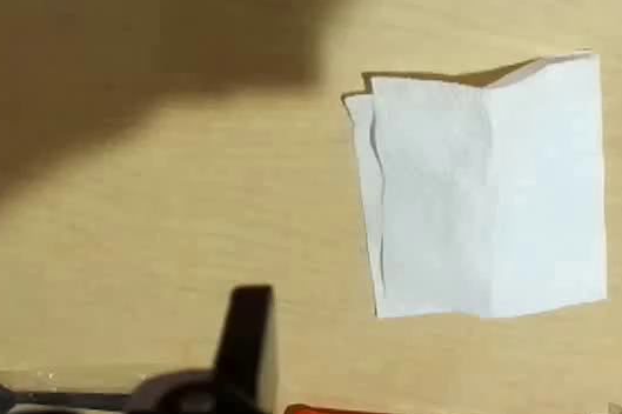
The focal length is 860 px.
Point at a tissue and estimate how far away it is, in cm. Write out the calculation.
Location: (488, 192)
Edges: (362, 204), (604, 178)
Size in pixels = sqrt((604 - 362)^2 + (204 - 178)^2) = 243 px
Actual size: about 13.6 cm
Distance = focal length * actual size / size in pixels = 860 * 13.6 / 243 = 48.1 cm
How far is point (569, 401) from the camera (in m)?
0.56
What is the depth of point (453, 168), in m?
0.48
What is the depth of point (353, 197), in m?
0.48
